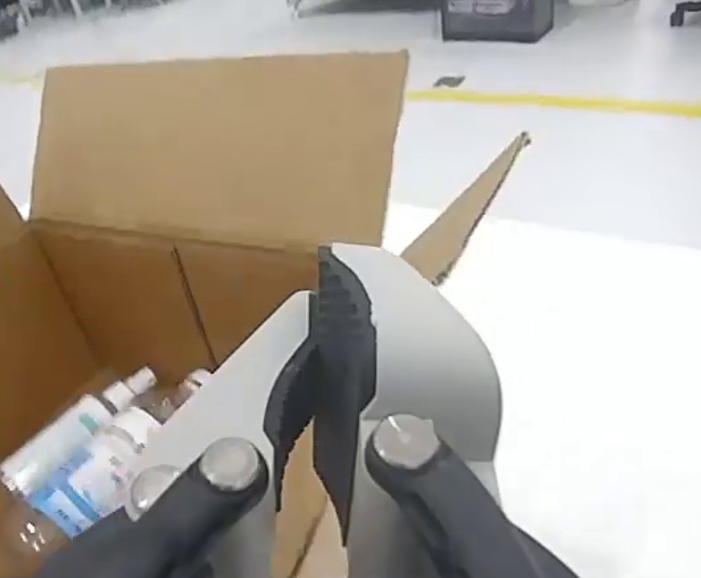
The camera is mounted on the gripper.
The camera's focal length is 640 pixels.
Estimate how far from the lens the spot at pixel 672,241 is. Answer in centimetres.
Approximately 163.3 centimetres.

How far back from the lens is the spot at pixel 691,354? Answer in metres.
Approximately 0.477 metres.

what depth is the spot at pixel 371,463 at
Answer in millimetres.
Approximately 85 millimetres.

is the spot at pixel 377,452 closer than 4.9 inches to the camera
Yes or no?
Yes.

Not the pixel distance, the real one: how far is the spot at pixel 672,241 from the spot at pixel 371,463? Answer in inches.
Approximately 69.0 inches.

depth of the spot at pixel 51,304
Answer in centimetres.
Approximately 50.4 centimetres.

